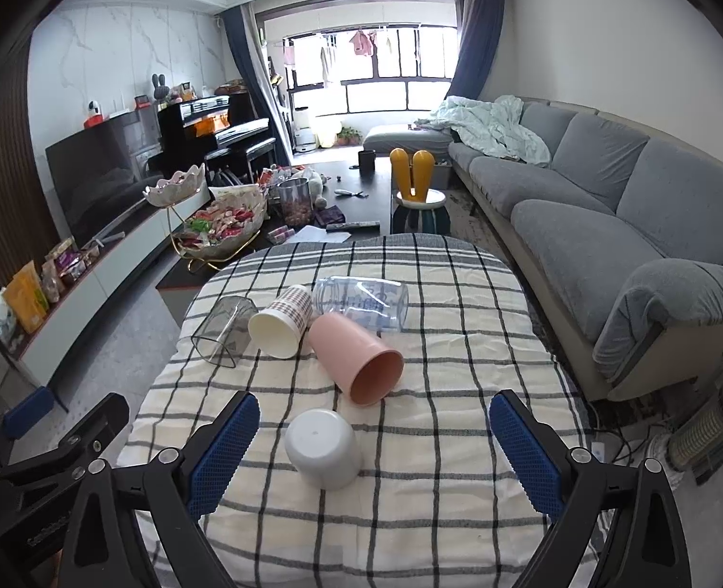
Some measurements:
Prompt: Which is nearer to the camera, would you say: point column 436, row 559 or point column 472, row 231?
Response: point column 436, row 559

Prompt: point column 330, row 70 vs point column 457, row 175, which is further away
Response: point column 330, row 70

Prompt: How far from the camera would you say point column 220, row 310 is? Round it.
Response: 0.4m

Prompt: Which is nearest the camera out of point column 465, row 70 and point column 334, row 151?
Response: point column 465, row 70

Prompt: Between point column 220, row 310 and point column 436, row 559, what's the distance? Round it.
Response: 0.4m

